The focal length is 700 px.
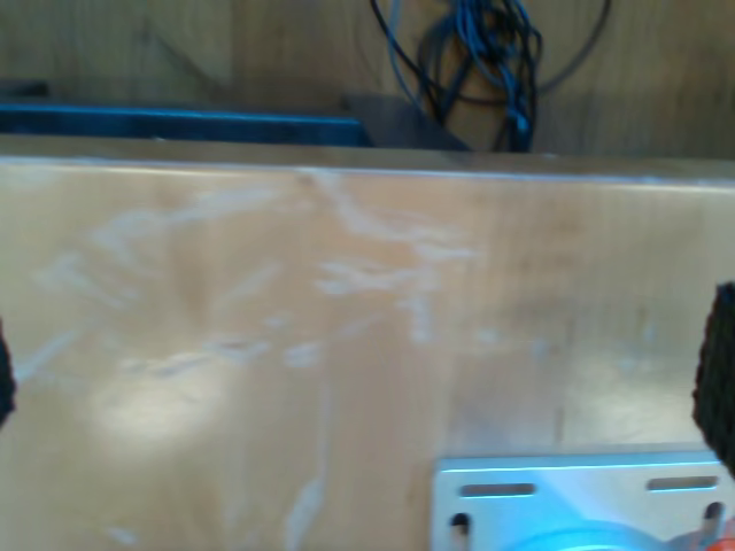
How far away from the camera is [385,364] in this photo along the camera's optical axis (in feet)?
0.85

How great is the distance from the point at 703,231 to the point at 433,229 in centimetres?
10.0

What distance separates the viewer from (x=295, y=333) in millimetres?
253

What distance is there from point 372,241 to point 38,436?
142mm

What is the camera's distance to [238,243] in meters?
0.24

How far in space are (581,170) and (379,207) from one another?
7.4 cm

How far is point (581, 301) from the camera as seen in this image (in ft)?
0.85

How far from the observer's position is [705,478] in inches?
11.35

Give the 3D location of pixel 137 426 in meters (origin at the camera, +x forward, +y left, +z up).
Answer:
(0.259, 0.088, -0.057)

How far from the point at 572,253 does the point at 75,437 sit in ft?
0.64

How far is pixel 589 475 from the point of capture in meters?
0.28

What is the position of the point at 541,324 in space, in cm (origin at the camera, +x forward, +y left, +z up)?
(26.2, -6.2, -1.9)

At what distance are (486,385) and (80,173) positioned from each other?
6.36 inches

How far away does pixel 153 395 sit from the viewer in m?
0.26

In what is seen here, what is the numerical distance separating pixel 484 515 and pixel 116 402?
148 mm

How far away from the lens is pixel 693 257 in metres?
0.26

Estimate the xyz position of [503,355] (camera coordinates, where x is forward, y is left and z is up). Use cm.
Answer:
(26.4, -4.8, -3.1)

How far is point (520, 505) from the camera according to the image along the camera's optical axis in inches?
11.03
